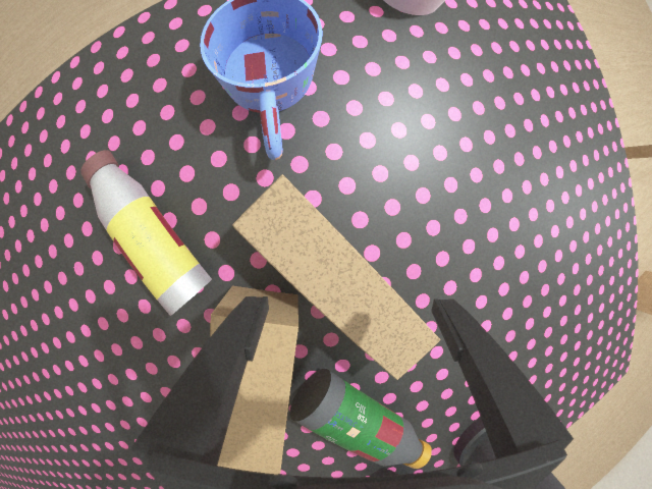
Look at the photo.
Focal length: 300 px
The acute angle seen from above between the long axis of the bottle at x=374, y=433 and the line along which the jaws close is 40 degrees.
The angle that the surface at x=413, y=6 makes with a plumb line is 3 degrees.
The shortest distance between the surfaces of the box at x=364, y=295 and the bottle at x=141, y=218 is 1.8 inches.
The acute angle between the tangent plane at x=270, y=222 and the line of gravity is 90 degrees.
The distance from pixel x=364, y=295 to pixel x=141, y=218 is 6.1 inches.
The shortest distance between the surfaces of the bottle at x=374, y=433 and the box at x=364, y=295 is 1.4 inches.
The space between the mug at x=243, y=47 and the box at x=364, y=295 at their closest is 0.5 inches.
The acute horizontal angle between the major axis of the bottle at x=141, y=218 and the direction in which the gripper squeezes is 51 degrees.
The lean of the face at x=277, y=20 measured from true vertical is 2 degrees.
